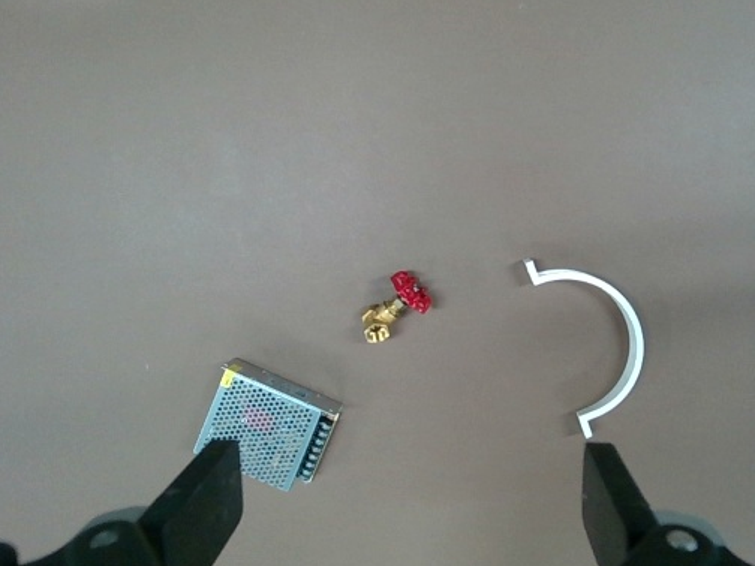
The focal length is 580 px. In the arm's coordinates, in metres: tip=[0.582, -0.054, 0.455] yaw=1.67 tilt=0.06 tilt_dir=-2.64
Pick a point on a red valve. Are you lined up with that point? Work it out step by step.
Red valve: at (411, 294)
Spot straight below the gripper: (449, 297)
Error right in the image ≈ -0.037 m
Error up in the image ≈ 0.008 m
Image right, in the arm's axes = (cos(yaw), sin(yaw)) = (cos(1.67), sin(1.67)) = (-0.099, 0.995)
Image up, in the arm's axes = (-sin(yaw), cos(yaw)) = (-0.995, -0.099)
Move = error right × image right + error up × image up = -0.037 × (-0.099, 0.995) + 0.008 × (-0.995, -0.099) = (-0.004, -0.038) m
Goal = tip + move = (0.582, -0.054) + (-0.004, -0.038) = (0.578, -0.092) m
Length of the move = √((-0.004)² + (-0.038)²) = 0.038 m
Lined up (within 0.02 m)? 0.038 ≥ 0.02, so no
